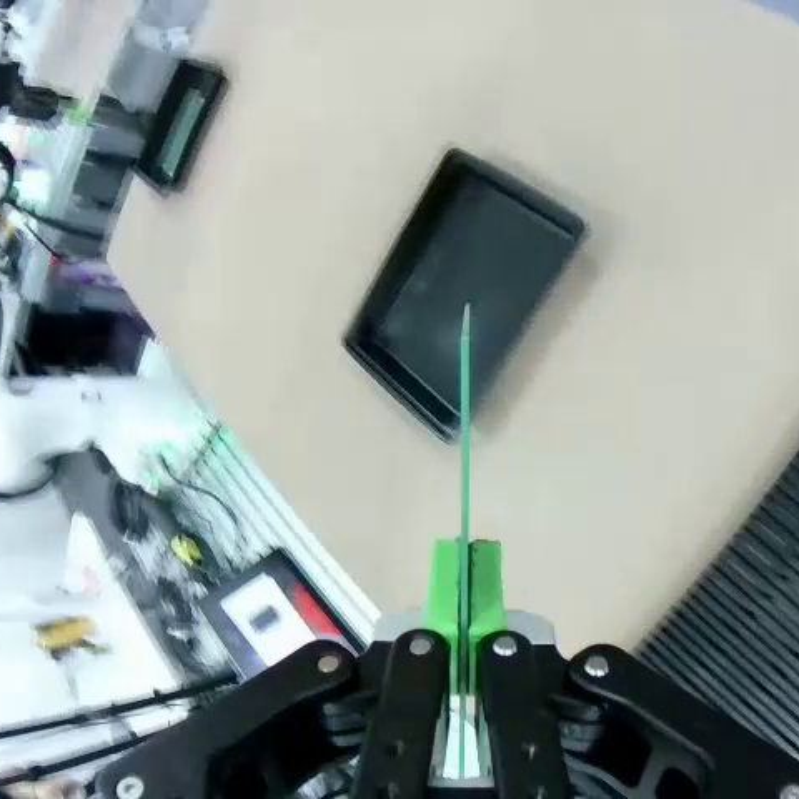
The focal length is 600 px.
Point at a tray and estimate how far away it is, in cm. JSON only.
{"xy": [485, 242], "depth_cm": 45.1}
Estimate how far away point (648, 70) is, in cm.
37.0
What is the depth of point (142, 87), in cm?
152.8
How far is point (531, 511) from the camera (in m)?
0.433
